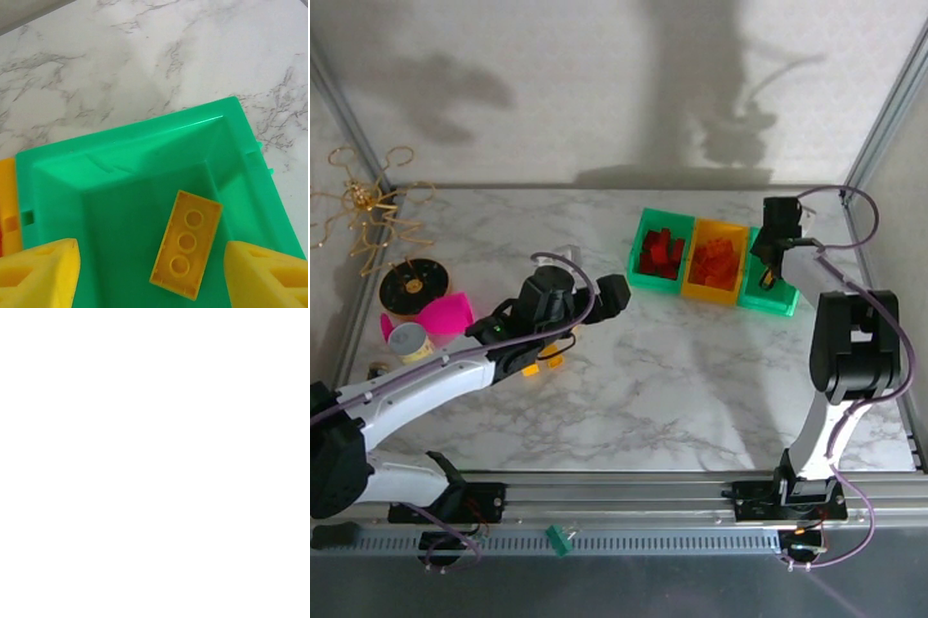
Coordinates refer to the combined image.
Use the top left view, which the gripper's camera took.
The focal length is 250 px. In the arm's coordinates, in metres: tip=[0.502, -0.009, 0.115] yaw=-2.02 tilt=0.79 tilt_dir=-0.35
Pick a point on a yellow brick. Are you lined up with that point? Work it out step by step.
Yellow brick: at (188, 241)
Spot straight below the gripper: (164, 251)
Gap right in the image ≈ 0.016 m
Gap up in the image ≈ 0.006 m
Image right, in the arm's axes = (cos(yaw), sin(yaw)) = (cos(-2.02), sin(-2.02)) = (-0.434, -0.901)
Image up, in the arm's axes = (-sin(yaw), cos(yaw)) = (0.901, -0.434)
Move = gap right × image right + gap up × image up = 0.016 × (-0.434, -0.901) + 0.006 × (0.901, -0.434) = (-0.002, -0.017) m
Target = tip + move = (0.502, -0.009) + (-0.002, -0.017) = (0.500, -0.026) m
Distance to move = √((-0.002)² + (-0.017)²) = 0.017 m
Lined up (within 0.02 m)? 0.017 < 0.02, so yes
